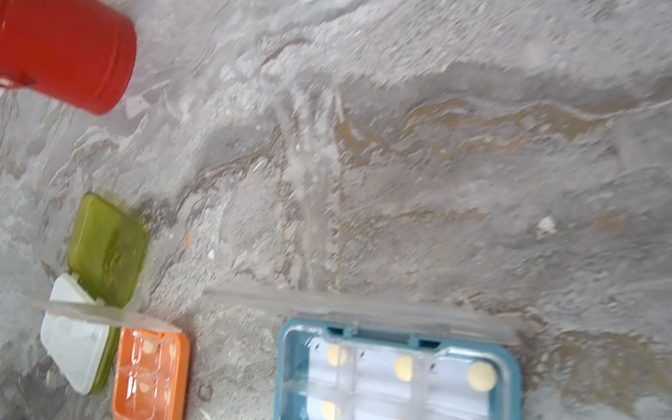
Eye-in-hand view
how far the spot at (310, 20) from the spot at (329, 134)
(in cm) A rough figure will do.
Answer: 8 centimetres
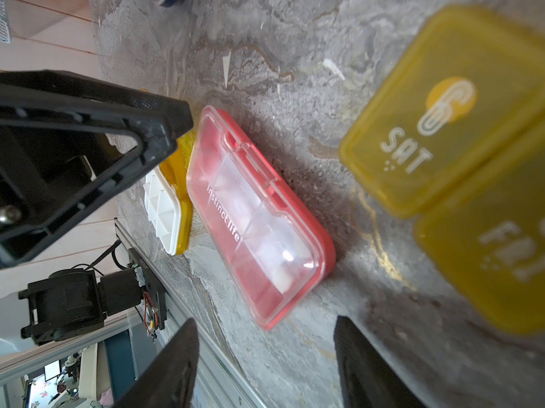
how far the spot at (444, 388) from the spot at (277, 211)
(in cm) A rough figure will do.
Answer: 8 centimetres
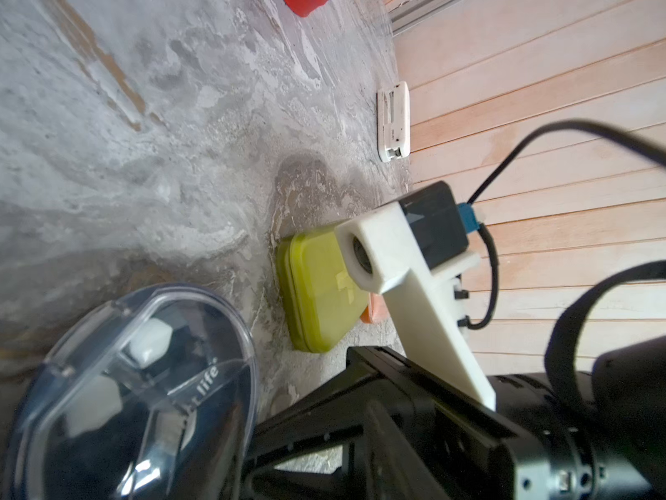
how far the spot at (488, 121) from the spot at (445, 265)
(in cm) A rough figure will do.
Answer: 63 centimetres
